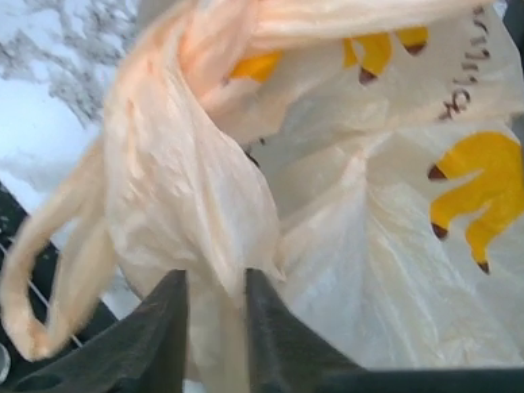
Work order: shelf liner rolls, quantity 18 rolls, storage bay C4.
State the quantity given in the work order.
18 rolls
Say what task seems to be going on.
Handling or picking up a plastic bag.
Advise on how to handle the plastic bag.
Grip it gently to avoid tearing it.
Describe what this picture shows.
A blurry close-up shows a crumpled, pale plastic bag with yellow-orange and dark brown printing, lying on a white and grey surface, with dark gripper jaws at the bottom edge.
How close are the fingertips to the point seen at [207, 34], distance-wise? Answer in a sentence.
Measured from the fingertips, the point seen at [207, 34] is 3.2 inches away.
